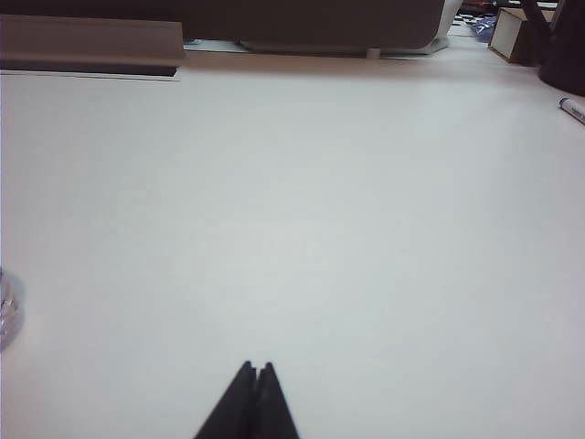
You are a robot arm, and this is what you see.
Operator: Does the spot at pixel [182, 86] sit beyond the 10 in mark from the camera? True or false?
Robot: true
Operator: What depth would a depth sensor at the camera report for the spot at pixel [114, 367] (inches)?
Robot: approx. 9.2 in
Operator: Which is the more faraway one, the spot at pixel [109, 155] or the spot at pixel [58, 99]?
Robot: the spot at pixel [58, 99]
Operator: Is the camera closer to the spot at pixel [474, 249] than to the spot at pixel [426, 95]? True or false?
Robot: true
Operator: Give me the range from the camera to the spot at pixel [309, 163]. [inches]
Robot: approx. 16.9 in
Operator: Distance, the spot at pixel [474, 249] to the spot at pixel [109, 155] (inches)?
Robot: approx. 13.9 in
